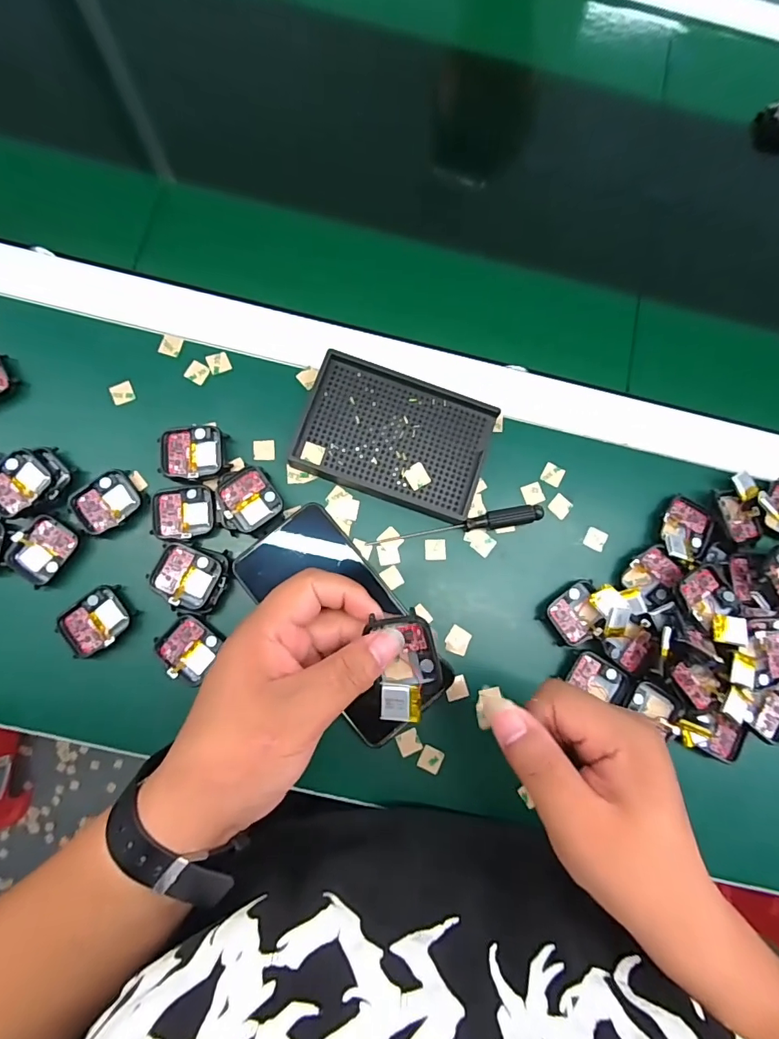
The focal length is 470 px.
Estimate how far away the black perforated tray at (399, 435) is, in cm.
35.2
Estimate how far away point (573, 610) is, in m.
0.338
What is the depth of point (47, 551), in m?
0.322
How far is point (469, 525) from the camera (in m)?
0.340
